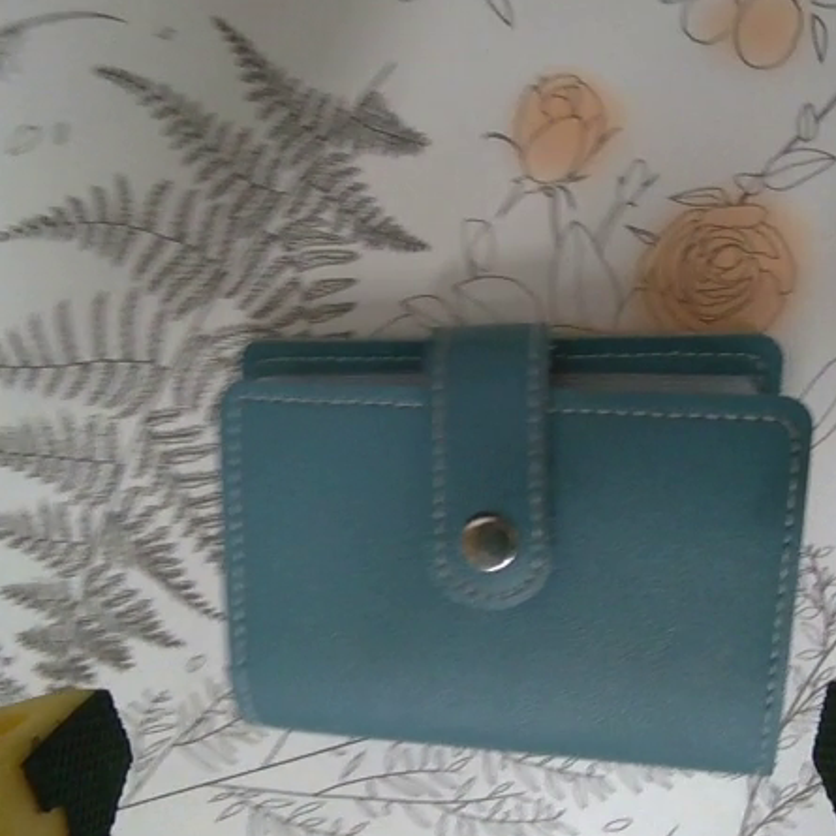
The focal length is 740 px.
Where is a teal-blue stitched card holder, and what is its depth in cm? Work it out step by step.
Location: (515, 555)
Edges: (227, 513), (796, 558)
Apparent size = √((796 − 227)² + (558 − 513)²) = 571 px
Actual size ≈ 10.1 cm
Depth = focal length × actual size / apparent size = 740 × 10.1 / 571 = 13.1 cm
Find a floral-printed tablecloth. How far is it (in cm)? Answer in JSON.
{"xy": [85, 215], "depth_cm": 15.5}
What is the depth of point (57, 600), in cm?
17.1
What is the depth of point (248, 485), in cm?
13.7
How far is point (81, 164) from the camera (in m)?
0.153
